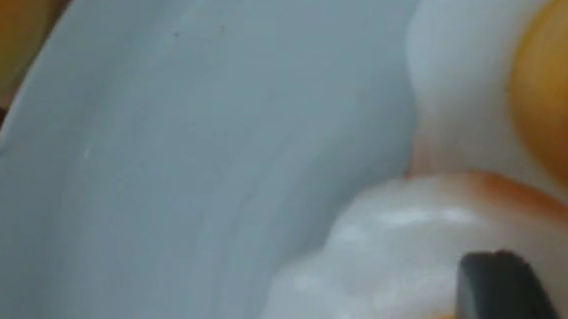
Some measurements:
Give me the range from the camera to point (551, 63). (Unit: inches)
Depth: 5.6 in.
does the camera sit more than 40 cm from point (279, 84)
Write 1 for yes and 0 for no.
0
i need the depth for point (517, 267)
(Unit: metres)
Maybe 0.107 m.
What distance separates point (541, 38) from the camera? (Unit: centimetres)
The depth is 14.3 cm.
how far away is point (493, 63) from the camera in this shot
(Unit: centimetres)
Its depth is about 14.7 cm.
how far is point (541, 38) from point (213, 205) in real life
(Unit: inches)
2.6 in
